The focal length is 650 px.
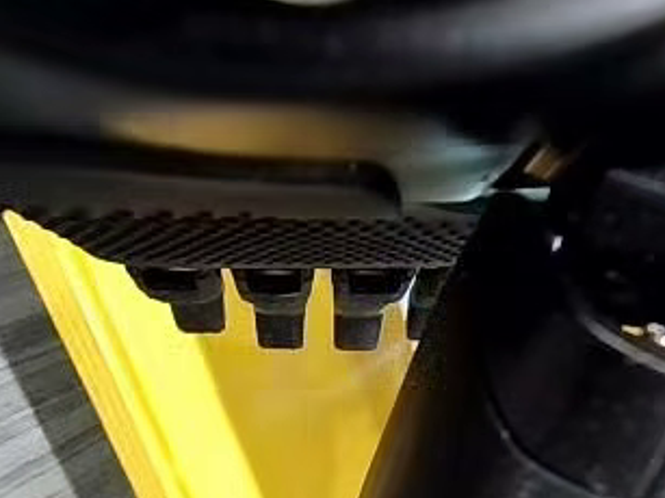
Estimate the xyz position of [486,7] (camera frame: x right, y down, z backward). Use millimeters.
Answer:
(12, -18, -55)

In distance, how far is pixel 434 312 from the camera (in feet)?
0.263

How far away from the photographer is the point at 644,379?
0.204ft

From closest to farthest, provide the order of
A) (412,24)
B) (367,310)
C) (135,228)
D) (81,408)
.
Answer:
(412,24) → (135,228) → (367,310) → (81,408)

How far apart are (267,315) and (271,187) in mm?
97

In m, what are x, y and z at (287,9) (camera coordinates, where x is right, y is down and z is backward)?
(-0.004, -0.018, -0.056)

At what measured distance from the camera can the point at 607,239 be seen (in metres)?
0.065

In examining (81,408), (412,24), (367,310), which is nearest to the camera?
(412,24)

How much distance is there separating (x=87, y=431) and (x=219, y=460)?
0.184 m

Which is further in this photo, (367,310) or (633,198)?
(367,310)

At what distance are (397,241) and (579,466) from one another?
3.8 cm

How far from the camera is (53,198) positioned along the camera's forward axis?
3.03 inches

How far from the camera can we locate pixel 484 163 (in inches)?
2.66

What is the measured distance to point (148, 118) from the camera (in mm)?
64

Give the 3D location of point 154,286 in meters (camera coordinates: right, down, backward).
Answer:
(-0.039, 0.009, -0.145)

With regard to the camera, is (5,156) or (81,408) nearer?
(5,156)

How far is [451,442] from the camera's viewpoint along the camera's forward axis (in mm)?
76

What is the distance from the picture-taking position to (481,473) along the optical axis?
0.241ft

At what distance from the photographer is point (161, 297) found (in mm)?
154

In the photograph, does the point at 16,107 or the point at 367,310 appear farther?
the point at 367,310

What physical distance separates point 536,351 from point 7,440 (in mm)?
644

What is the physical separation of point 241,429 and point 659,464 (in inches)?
21.56
